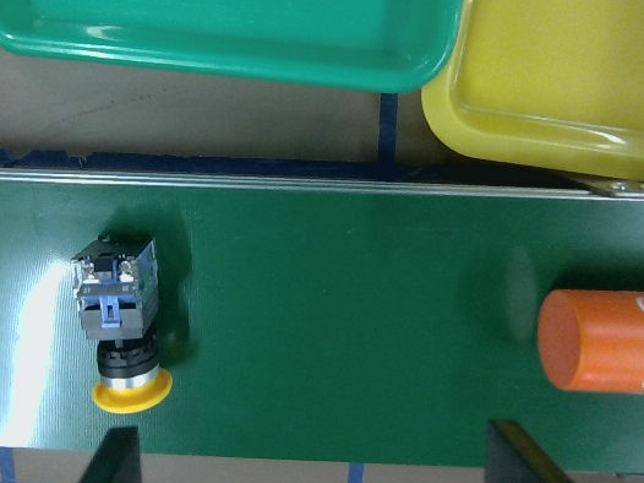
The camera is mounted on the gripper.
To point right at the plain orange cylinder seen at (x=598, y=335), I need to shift one hundred thirty-five millimetres right and one millimetre up.
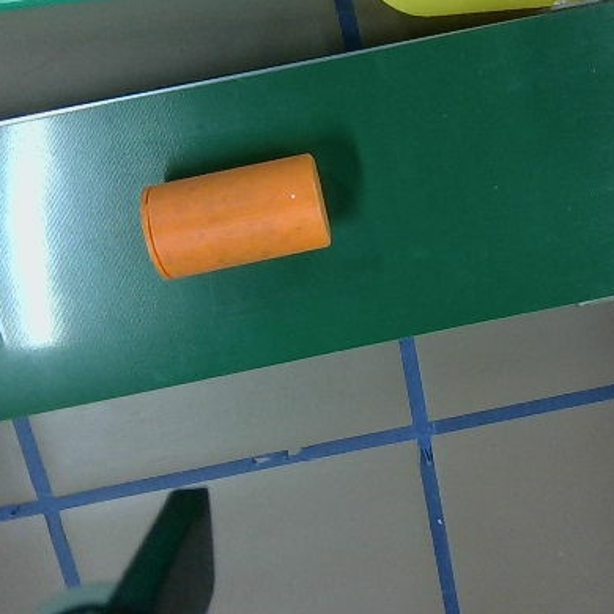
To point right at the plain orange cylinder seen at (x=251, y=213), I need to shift sixty-eight millimetres left and forty-nine millimetres up.
